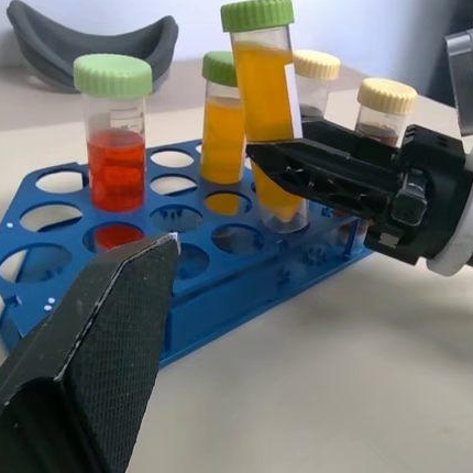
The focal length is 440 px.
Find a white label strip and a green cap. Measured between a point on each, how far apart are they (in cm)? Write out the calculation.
White label strip: at (289, 72), depth: about 20.6 cm
Green cap: at (251, 15), depth: about 19.0 cm
Offset in the image plane: about 2.6 cm
Depth offset = 20.6 - 19.0 = 1.6 cm
Total distance = sqrt(offset in the image plane^2 + depth offset^2) = sqrt(2.6^2 + 1.6^2) = 3.1 cm
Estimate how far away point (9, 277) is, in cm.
19.8
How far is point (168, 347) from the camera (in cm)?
20.2
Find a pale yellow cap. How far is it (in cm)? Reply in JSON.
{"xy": [315, 65], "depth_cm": 28.3}
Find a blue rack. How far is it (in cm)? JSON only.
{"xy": [239, 268], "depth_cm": 21.0}
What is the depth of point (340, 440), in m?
0.186
